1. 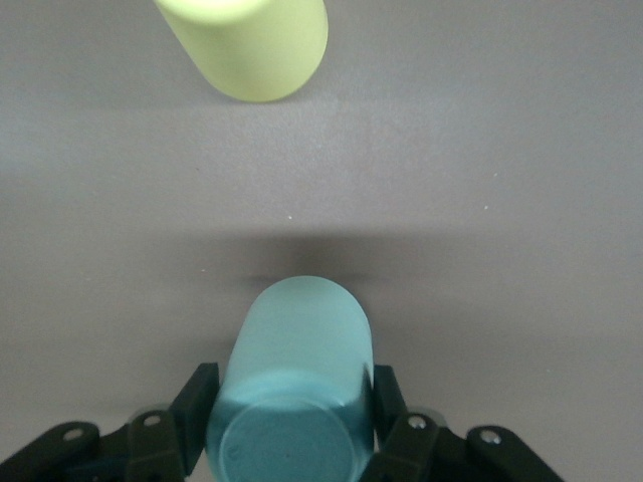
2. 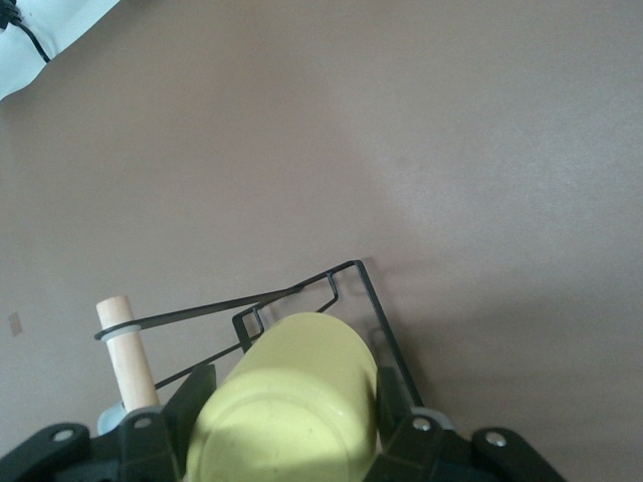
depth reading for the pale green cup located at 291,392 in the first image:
0.117m
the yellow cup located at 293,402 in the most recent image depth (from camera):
0.116m
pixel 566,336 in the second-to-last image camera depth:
0.224m
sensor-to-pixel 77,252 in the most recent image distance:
0.458m
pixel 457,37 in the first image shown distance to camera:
0.204m
